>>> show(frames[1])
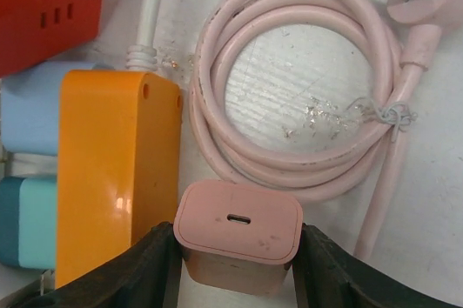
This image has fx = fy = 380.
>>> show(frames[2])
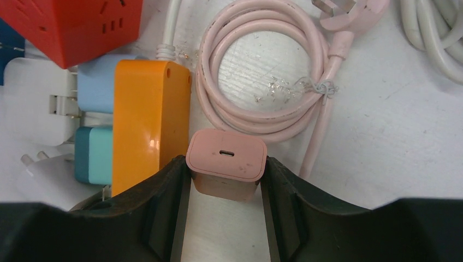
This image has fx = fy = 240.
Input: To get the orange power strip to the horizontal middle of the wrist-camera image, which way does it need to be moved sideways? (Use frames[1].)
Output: Right
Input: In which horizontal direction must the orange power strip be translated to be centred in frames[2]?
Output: Right
